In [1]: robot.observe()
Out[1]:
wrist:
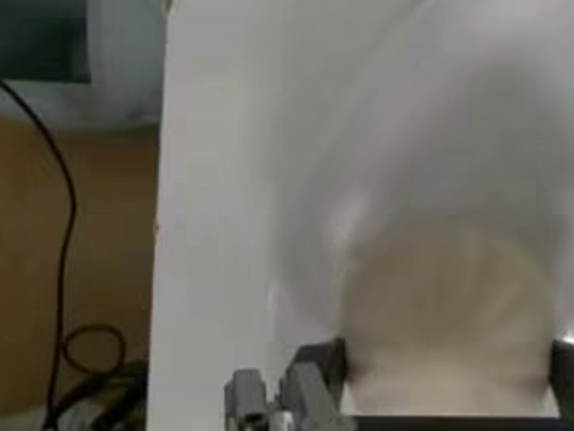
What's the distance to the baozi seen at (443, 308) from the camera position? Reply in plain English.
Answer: Looks like 22.3 centimeters.
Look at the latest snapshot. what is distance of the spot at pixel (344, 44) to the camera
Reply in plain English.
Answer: Somewhere near 24.8 centimeters.
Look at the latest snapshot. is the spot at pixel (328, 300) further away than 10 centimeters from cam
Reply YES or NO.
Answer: YES
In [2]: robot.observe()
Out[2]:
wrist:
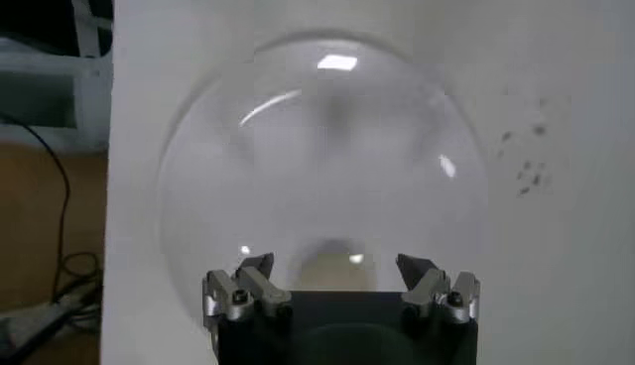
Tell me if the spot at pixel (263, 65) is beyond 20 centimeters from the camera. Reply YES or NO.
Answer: YES
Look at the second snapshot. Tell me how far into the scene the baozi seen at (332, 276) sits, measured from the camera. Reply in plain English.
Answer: 32.4 centimeters from the camera.
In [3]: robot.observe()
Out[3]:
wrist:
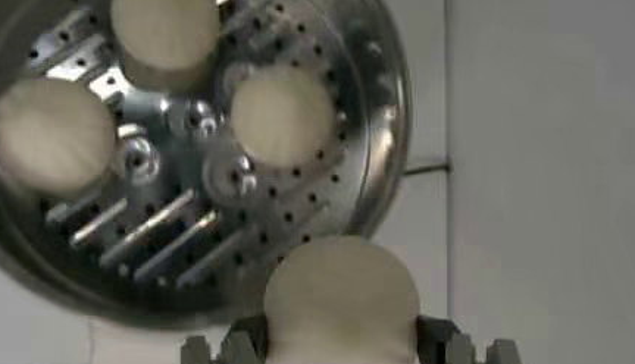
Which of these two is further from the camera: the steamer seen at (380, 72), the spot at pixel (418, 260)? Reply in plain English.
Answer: The spot at pixel (418, 260) is deeper.
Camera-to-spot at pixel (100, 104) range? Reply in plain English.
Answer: The spot at pixel (100, 104) sits about 33.4 centimeters away.
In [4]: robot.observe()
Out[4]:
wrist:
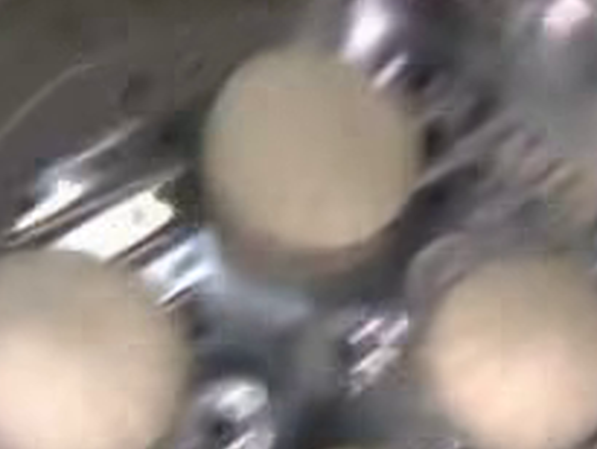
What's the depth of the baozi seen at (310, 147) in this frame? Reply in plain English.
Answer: 35.3 centimeters from the camera.
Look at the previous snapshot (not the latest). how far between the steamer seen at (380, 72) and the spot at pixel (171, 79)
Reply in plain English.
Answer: That's roughly 15.9 centimeters.
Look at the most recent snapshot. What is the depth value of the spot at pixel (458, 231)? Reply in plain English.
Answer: Roughly 38.5 centimeters.
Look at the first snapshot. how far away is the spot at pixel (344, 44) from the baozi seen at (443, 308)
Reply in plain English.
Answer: Best guess: 10.6 centimeters.
